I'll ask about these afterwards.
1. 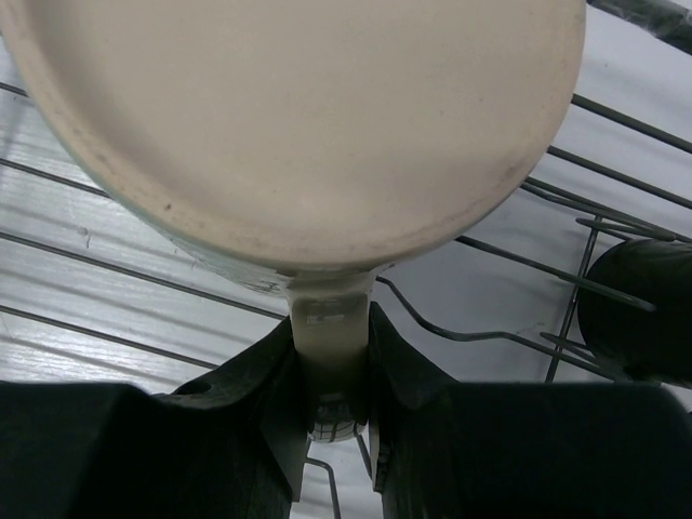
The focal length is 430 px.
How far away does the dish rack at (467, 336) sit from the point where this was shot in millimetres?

230

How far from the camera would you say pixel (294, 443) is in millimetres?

112

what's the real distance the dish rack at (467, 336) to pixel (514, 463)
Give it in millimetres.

207

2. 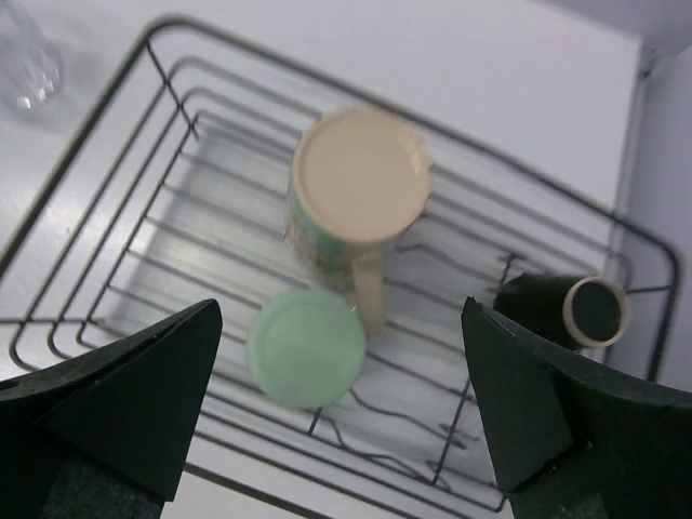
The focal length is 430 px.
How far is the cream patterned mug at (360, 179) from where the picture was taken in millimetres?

222

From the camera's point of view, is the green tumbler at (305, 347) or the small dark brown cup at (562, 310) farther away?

small dark brown cup

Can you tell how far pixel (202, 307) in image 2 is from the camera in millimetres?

136

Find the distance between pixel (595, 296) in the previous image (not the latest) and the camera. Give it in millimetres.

206

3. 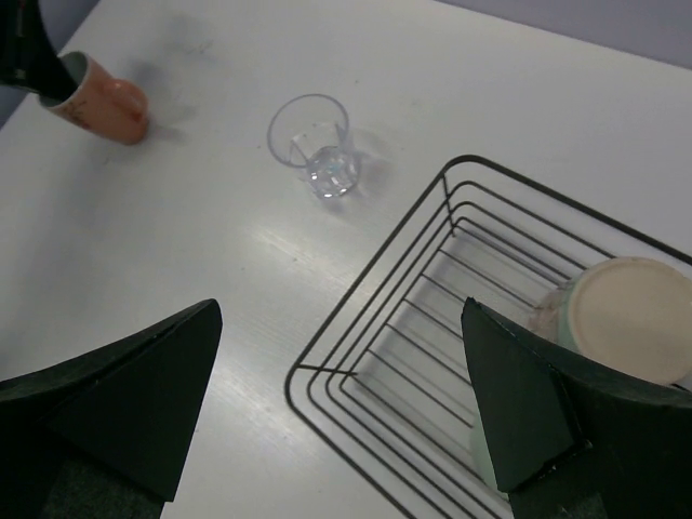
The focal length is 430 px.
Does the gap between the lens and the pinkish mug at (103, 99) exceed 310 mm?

Yes

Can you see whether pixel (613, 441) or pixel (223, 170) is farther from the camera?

pixel (223, 170)

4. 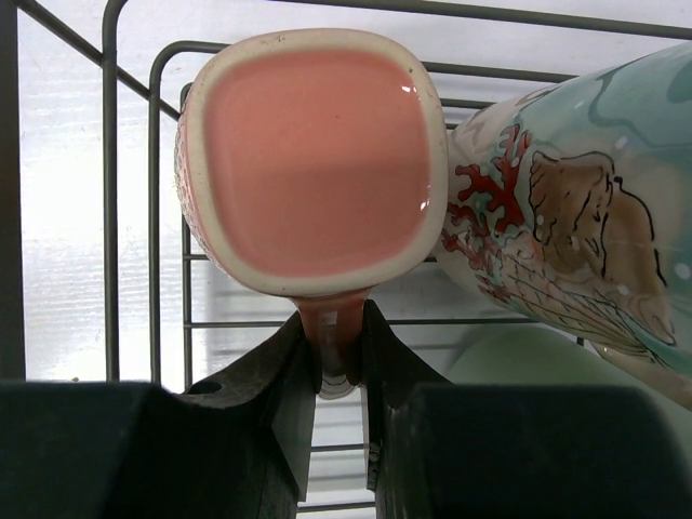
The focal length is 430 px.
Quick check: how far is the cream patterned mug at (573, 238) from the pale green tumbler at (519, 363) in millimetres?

99

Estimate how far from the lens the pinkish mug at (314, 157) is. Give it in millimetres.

86

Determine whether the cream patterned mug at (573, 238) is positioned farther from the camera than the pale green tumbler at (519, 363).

No

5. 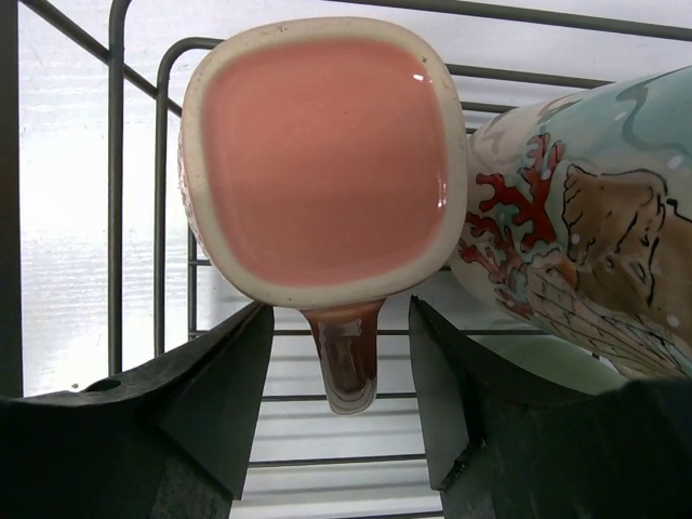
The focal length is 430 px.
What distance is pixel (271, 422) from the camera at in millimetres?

209

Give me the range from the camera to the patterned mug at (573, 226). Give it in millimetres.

101

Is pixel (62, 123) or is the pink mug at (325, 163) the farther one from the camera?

pixel (62, 123)

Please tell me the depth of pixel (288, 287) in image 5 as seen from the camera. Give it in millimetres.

87

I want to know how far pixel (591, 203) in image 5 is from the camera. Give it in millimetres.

95

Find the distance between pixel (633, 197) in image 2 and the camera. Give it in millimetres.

453

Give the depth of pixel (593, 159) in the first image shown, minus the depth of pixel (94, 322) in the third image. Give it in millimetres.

-276

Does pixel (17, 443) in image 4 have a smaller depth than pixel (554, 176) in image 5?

Yes

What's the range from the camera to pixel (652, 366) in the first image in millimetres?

184

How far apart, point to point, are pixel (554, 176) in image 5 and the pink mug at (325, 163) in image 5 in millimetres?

62

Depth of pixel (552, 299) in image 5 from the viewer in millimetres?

117

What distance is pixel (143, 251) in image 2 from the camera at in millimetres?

356

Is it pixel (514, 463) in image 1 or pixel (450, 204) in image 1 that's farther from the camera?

pixel (450, 204) in image 1

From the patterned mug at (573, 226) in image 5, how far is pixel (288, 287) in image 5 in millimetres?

68

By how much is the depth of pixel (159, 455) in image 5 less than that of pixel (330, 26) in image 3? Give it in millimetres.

498

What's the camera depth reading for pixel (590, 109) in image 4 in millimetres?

100

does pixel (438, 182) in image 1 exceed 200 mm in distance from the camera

No

